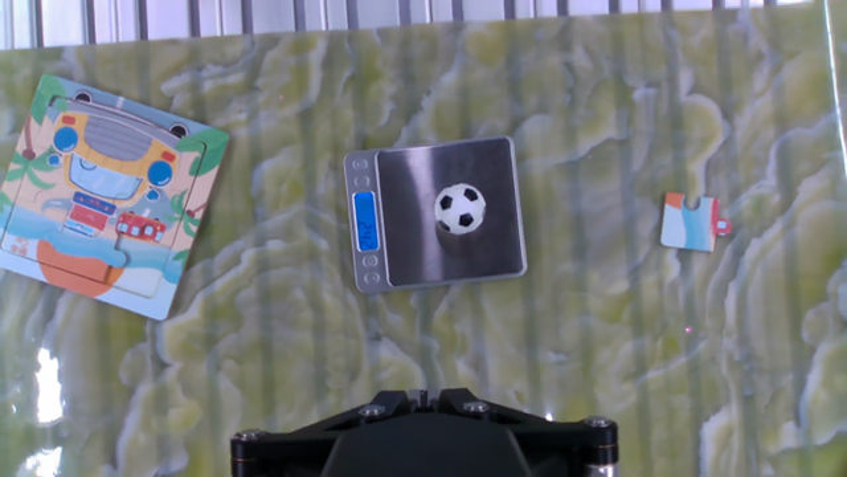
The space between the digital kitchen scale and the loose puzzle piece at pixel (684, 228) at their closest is 0.107 metres.
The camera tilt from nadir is 2 degrees.
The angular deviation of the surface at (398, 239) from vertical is 88 degrees.
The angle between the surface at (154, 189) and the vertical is 89 degrees.
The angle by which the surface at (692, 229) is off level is 1 degree.
